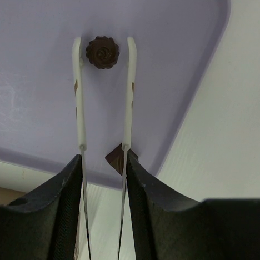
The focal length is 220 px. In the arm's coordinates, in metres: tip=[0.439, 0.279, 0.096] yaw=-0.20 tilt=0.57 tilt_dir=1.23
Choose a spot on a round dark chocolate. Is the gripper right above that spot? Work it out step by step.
Round dark chocolate: pixel (102, 52)
Where the gripper would land: (96, 124)
Offset right in the image ~ 0.005 m
Offset up in the image ~ 0.070 m
Image right, in the arm's axes = (cos(yaw), sin(yaw)) = (cos(-0.20), sin(-0.20)) = (0.980, -0.199)
Image up, in the arm's axes = (-sin(yaw), cos(yaw)) = (0.199, 0.980)
Move = offset right * image right + offset up * image up = 0.005 * (0.980, -0.199) + 0.070 * (0.199, 0.980) = (0.019, 0.068) m
Target = tip + move = (0.439, 0.279) + (0.019, 0.068) = (0.458, 0.347) m
Length of the move = sqrt(0.019**2 + 0.068**2) = 0.071 m
Lined up (within 0.02 m)? 0.071 >= 0.02, so no
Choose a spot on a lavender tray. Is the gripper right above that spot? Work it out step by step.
Lavender tray: pixel (13, 38)
Where the gripper would land: (96, 124)
Offset right in the image ~ -0.073 m
Offset up in the image ~ 0.083 m
Image right, in the arm's axes = (cos(yaw), sin(yaw)) = (cos(-0.20), sin(-0.20)) = (0.980, -0.199)
Image up, in the arm's axes = (-sin(yaw), cos(yaw)) = (0.199, 0.980)
Move = offset right * image right + offset up * image up = -0.073 * (0.980, -0.199) + 0.083 * (0.199, 0.980) = (-0.055, 0.096) m
Target = tip + move = (0.439, 0.279) + (-0.055, 0.096) = (0.384, 0.375) m
Length of the move = sqrt((-0.055)**2 + 0.096**2) = 0.111 m
Lined up (within 0.02 m)? 0.111 >= 0.02, so no
